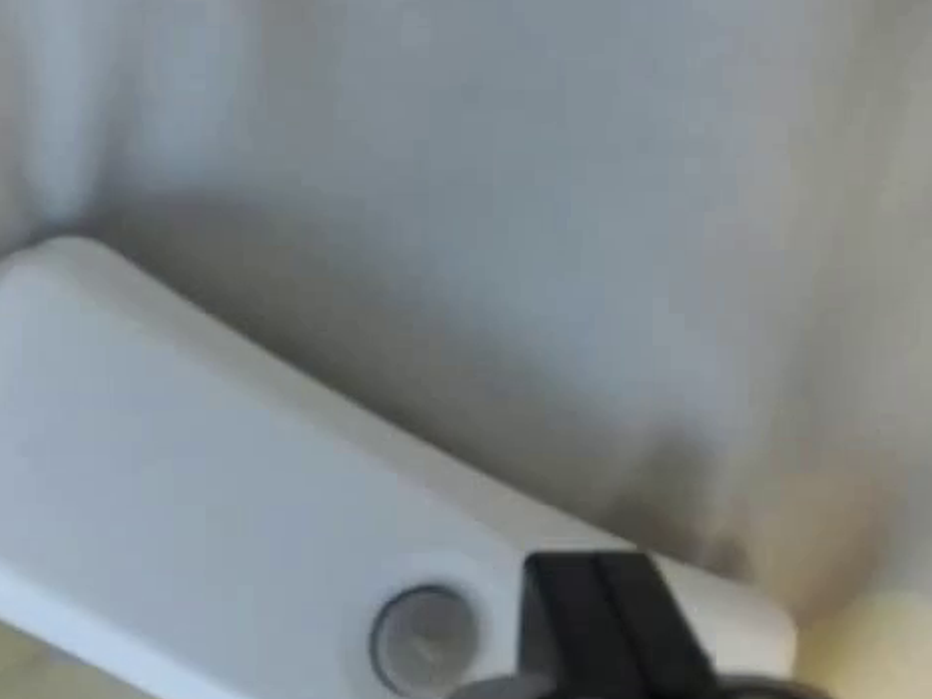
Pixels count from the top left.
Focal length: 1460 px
Q: Between the white remote and the round grey button at (428, 642), which has the smaller pixel column number, counting from the image's left edge: the white remote or the round grey button at (428, 642)?
A: the white remote
Q: If the round grey button at (428, 642) shifted slightly right in the frame, would the horizontal distance between the round grey button at (428, 642) and the white remote shrink?
A: no
